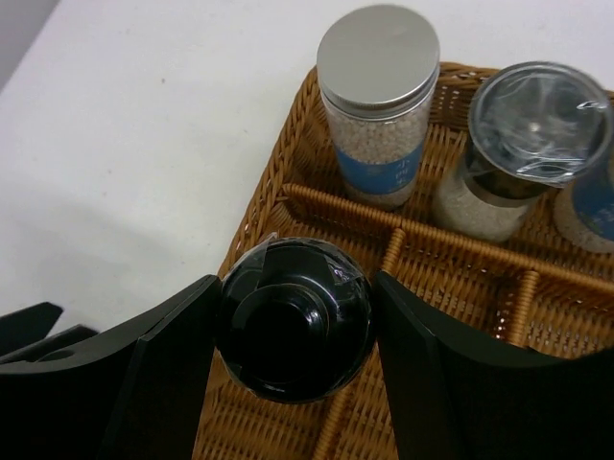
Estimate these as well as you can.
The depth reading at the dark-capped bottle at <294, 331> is 11.1cm.
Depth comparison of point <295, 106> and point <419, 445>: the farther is point <295, 106>.
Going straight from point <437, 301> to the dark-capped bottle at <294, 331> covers 19.7cm.
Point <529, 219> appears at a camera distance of 28.7cm.
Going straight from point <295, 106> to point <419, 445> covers 24.8cm.
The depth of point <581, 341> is 25.6cm.
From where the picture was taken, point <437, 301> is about 28.0cm away.
